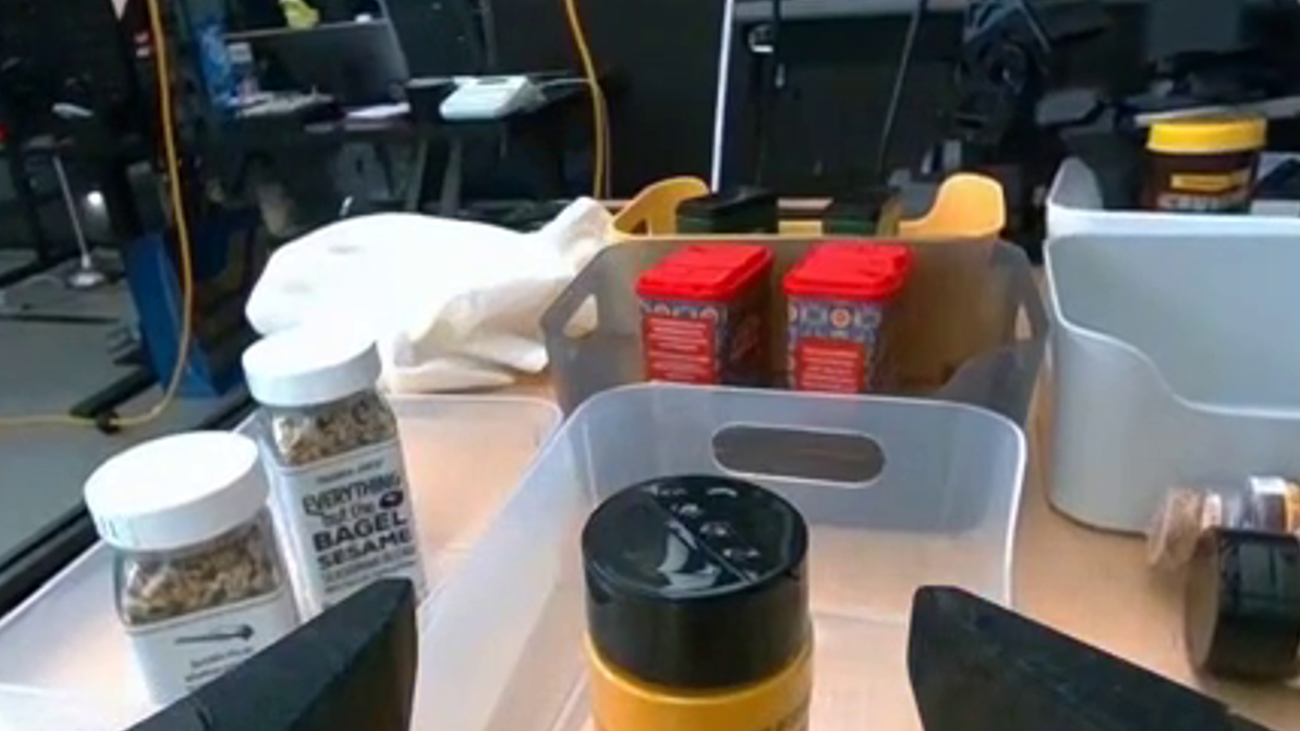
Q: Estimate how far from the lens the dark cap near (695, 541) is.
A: 19.0 centimeters
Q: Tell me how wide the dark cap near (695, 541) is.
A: 4.1 centimeters
